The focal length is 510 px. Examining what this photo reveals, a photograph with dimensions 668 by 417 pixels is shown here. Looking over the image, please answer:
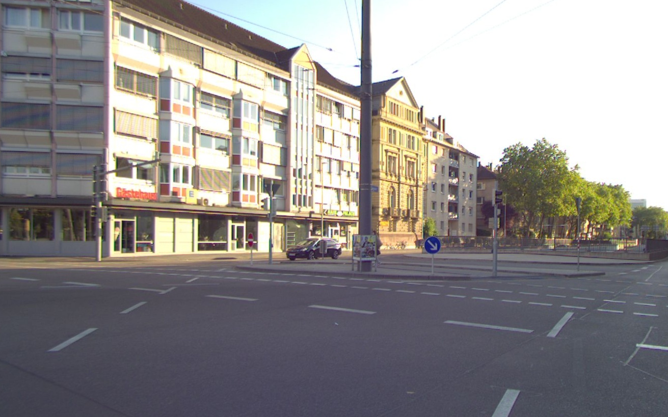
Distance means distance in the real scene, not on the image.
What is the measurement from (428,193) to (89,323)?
228 feet

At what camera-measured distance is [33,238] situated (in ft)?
124

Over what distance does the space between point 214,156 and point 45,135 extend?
1181 centimetres

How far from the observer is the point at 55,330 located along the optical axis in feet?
25.3

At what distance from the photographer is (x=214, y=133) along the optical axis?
42.2 meters

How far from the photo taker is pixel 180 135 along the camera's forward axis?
3937cm

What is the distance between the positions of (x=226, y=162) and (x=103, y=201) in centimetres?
1138

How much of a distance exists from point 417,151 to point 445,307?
201 feet

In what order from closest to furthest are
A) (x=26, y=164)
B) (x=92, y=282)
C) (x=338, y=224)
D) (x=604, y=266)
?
(x=92, y=282) < (x=604, y=266) < (x=26, y=164) < (x=338, y=224)

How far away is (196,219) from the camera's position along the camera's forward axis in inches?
1604

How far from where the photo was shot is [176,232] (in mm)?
39266

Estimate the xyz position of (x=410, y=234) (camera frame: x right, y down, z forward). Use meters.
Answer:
(10.28, 3.36, 67.20)

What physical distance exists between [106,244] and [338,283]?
25.9 m

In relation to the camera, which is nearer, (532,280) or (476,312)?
(476,312)

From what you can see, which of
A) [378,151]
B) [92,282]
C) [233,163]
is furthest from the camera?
[378,151]

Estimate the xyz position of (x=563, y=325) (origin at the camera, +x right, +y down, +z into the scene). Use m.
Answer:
(3.91, 1.91, 8.25)

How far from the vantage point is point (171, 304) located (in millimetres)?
10156

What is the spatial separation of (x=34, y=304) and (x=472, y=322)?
8.45 m

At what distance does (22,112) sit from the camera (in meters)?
34.7

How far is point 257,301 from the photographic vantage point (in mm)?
10614

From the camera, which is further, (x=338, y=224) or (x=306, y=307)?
(x=338, y=224)

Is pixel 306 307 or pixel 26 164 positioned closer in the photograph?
pixel 306 307

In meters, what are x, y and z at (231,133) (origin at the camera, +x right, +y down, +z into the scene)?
(-8.51, -6.00, 43.44)
